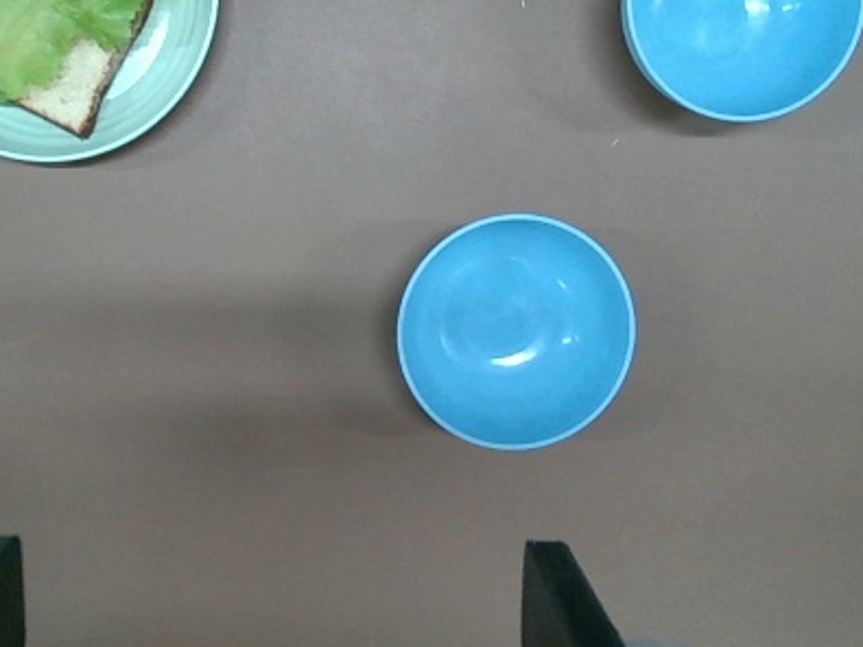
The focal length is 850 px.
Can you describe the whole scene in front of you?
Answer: I'm looking down at a plain greyish-brown surface with an empty blue bowl near the middle and another blue bowl cut off at the top right. At the top left is part of a pale green plate with a slice of bread and some lettuce on it. Two dark fingers, likely my gripper's, reach in from the bottom edge.
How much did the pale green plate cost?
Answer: I can't tell the plate's price from a photo.
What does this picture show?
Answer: It shows a view from above of a greyish-brown surface with blue bowls, part of a pale green plate holding bread and lettuce, and dark gripper fingers at the bottom edge.
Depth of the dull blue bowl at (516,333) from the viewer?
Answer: Close to 518mm.
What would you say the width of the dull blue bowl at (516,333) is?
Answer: Approximately 136mm.
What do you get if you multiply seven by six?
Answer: Seven times six is forty-two.
